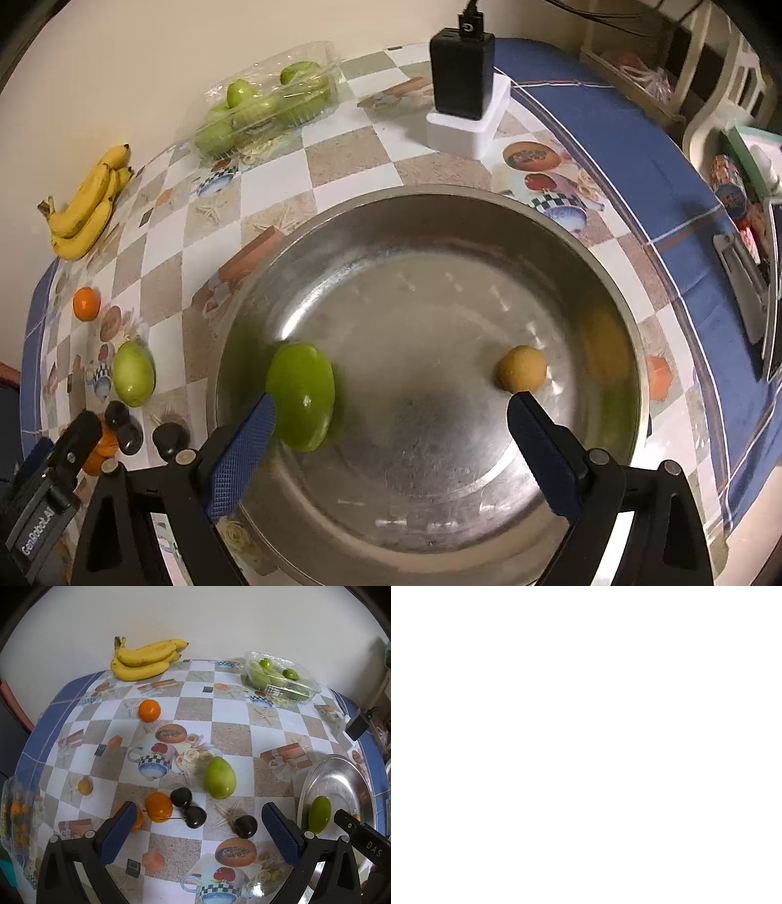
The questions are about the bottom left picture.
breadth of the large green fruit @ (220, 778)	4.5 cm.
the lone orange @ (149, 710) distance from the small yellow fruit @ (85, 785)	16.0 cm.
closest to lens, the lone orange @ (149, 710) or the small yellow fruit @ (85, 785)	The small yellow fruit.
